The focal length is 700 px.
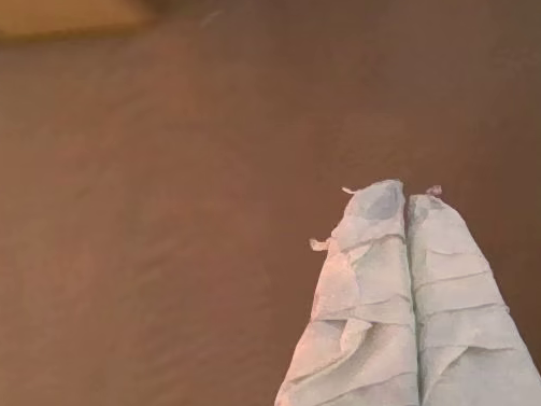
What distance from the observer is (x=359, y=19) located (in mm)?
691

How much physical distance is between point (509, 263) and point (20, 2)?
1.637 feet

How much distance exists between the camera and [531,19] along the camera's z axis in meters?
0.667

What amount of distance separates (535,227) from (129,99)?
418mm

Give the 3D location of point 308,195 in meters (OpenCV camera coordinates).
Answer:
(0.039, -0.007, 0.690)

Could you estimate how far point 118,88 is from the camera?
0.721 metres

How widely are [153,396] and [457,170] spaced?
0.373 m

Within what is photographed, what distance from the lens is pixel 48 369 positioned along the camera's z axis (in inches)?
28.24

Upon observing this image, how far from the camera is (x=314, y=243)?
68.5cm

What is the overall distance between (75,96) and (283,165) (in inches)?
8.66

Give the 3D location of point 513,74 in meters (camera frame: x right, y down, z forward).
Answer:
(0.237, -0.124, 0.667)

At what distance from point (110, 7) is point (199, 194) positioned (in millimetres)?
189

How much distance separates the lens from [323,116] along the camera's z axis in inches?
27.24

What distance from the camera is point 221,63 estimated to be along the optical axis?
2.324ft

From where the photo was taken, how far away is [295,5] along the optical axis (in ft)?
2.299

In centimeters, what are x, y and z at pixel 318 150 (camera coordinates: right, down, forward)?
(4.9, -5.1, 69.1)

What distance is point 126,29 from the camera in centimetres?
71.9

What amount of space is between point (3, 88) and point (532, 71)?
1.724 feet
